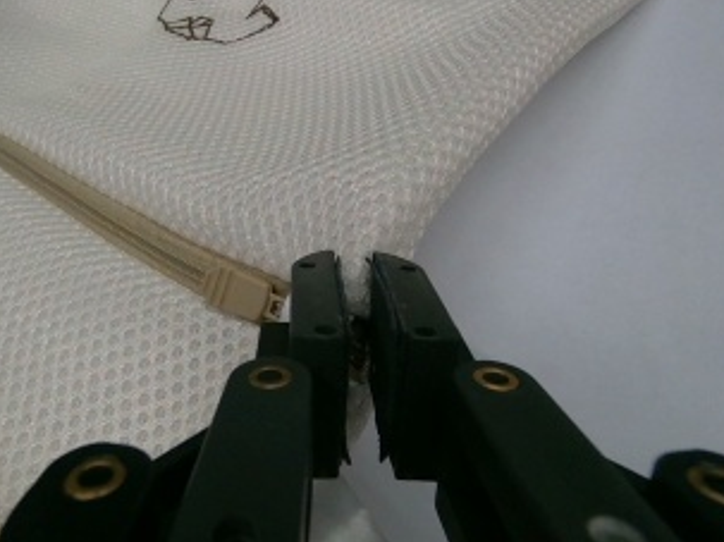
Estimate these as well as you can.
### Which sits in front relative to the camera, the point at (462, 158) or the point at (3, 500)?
point at (3, 500)

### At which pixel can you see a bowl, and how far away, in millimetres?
no bowl in view

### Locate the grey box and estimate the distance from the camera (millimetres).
can't see any grey box

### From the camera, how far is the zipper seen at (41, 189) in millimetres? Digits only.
160

